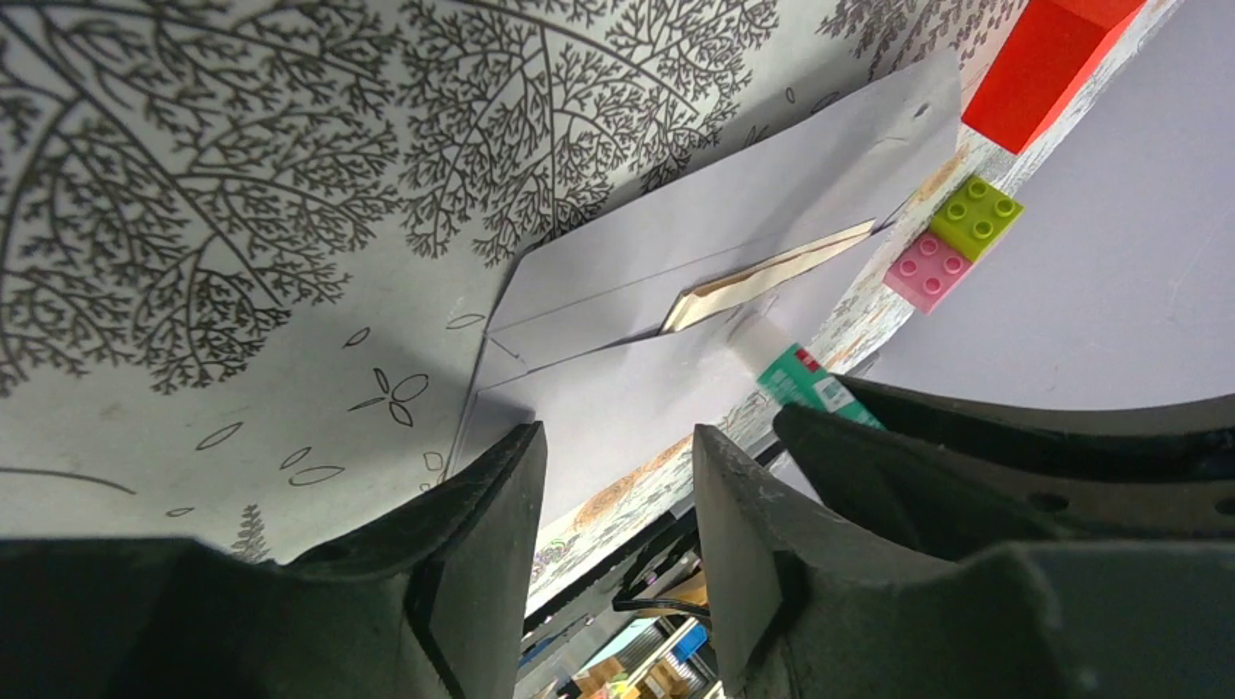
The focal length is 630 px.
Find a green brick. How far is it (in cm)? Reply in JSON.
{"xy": [979, 210], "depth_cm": 33.0}
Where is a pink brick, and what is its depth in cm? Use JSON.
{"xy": [928, 270], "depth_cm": 34.7}
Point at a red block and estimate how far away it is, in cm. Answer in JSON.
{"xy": [1065, 35], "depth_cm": 19.2}
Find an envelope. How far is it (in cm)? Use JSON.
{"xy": [619, 385], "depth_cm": 17.1}
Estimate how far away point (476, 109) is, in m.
0.074
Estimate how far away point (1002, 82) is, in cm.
21.3
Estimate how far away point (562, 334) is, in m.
0.129
